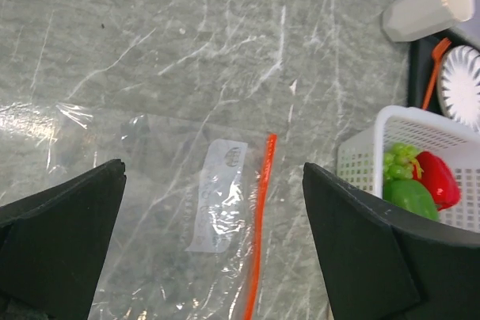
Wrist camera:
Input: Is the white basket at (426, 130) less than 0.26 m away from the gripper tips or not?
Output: no
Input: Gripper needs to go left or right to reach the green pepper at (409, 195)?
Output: right
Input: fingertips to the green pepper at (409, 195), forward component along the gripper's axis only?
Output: 0.122 m
